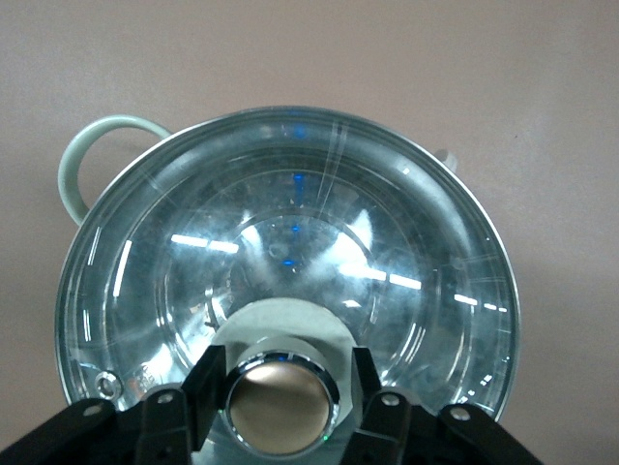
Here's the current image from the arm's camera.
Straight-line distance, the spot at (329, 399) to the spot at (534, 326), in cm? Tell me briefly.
That's roughly 27.3cm.
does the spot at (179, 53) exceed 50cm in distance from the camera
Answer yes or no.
no
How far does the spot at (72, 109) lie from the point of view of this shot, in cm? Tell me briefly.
30.9cm.
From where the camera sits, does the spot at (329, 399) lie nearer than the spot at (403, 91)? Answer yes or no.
yes
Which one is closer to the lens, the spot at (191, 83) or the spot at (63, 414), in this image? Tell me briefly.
The spot at (63, 414), it seems.
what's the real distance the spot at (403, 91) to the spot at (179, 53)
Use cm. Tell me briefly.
18.7cm or so.
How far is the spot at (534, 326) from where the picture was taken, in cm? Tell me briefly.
It's roughly 33.3cm from the lens.
